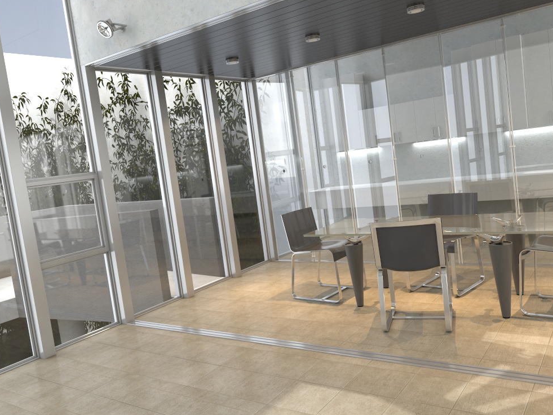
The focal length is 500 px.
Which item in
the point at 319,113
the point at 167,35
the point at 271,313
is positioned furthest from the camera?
the point at 319,113

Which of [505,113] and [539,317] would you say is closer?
[539,317]

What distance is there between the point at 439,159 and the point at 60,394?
458 centimetres

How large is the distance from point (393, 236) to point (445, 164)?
229 cm

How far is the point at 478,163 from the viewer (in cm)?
563

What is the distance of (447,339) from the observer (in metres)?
3.83

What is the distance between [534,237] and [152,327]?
4.13 metres

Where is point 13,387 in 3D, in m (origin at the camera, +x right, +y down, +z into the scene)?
(-2.09, 1.43, 3.95)

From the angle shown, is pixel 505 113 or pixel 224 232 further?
pixel 224 232

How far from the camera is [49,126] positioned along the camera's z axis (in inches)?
188

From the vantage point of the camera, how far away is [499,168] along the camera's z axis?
5499mm

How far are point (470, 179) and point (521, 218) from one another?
1432 millimetres

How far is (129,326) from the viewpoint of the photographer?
5.16 meters

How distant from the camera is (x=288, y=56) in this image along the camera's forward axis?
589cm

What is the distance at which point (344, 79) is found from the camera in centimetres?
642

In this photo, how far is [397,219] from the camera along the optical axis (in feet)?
17.0

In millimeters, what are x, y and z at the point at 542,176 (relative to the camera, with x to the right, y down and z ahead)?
(2793, -329, 5282)

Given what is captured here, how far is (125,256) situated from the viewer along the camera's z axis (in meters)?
5.42

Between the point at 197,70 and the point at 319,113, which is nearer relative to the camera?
the point at 197,70

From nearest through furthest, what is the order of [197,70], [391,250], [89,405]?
1. [89,405]
2. [391,250]
3. [197,70]

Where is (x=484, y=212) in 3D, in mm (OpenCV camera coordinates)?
(2353, 60, 5676)

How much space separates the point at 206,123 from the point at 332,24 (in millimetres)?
2443

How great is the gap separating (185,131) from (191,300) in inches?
81.9
